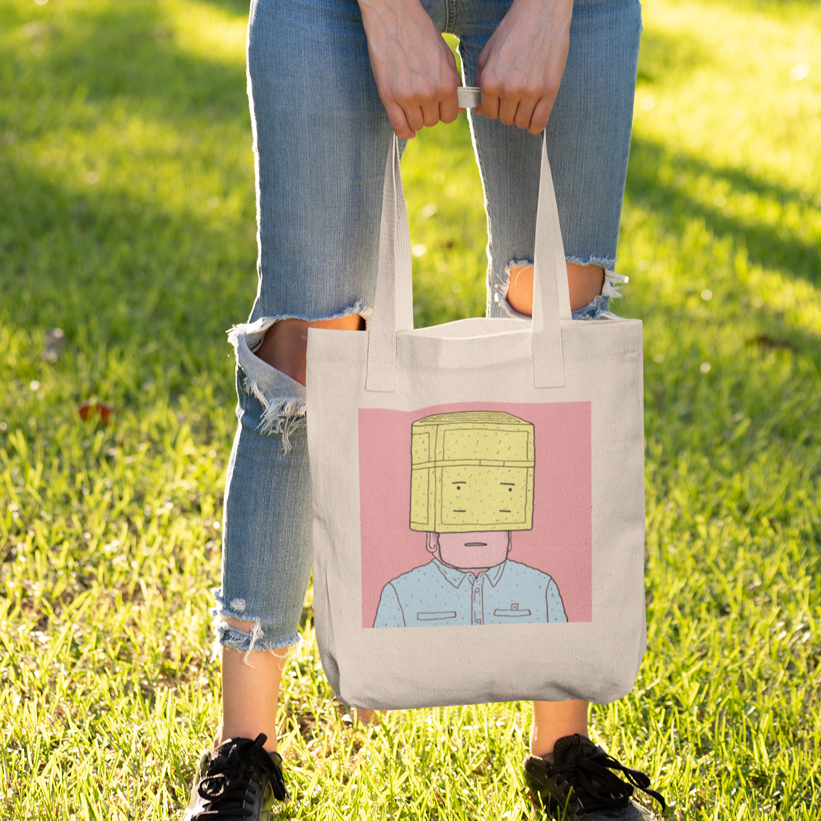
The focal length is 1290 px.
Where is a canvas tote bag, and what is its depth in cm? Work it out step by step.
Pixel: (475, 492)
Endpoints: (397, 142), (483, 701)
Size in the image = √((483 − 397)² + (701 − 142)²) = 566 px
Actual size ≈ 61.0 cm
Depth = focal length × actual size ÷ size in the image = 1290 × 61.0 ÷ 566 = 139.0 cm
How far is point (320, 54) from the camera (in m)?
1.362
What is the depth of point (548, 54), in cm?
134.8
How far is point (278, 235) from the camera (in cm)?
139.9
